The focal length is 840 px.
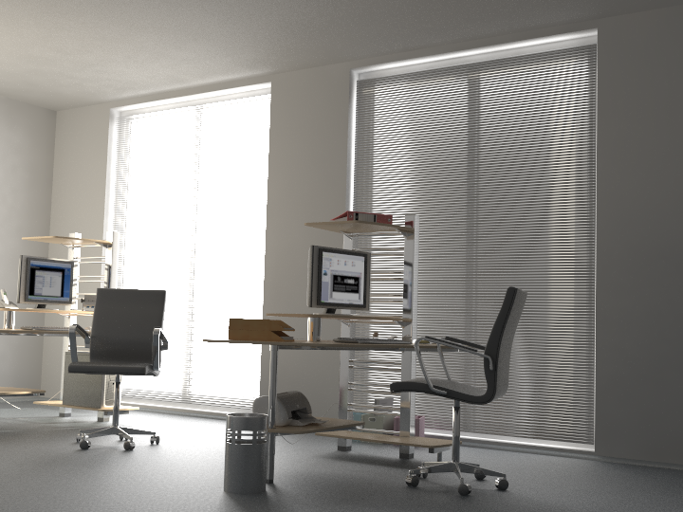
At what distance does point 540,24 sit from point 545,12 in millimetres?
212

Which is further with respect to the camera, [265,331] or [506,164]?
[506,164]

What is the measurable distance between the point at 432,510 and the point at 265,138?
14.6 feet

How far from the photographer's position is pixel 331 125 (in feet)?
22.7

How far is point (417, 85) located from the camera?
21.7 ft

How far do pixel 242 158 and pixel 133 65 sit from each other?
1.23m

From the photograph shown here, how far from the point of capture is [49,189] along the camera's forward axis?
342 inches

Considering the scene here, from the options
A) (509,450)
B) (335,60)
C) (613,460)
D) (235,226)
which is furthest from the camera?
(235,226)

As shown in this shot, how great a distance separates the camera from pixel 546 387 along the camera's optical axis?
5.83 m

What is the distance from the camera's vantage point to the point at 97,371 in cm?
527

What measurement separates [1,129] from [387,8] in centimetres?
444

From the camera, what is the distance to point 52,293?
22.1 ft

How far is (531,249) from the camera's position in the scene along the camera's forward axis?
598 centimetres

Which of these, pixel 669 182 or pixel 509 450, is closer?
pixel 669 182

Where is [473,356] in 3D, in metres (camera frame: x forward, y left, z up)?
(6.14, -0.97, -0.74)

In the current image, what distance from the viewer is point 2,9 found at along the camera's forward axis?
5.95m

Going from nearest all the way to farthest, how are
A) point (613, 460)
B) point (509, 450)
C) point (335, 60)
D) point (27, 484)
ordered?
point (27, 484) < point (613, 460) < point (509, 450) < point (335, 60)

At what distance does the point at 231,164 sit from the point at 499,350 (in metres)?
4.12

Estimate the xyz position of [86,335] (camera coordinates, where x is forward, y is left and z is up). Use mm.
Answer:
(5696, 1729, -538)

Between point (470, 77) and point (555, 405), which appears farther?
point (470, 77)

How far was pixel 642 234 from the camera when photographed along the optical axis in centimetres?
552

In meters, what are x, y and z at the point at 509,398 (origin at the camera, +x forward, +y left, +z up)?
(5.97, -1.20, -1.01)

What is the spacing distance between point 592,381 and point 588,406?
17 cm
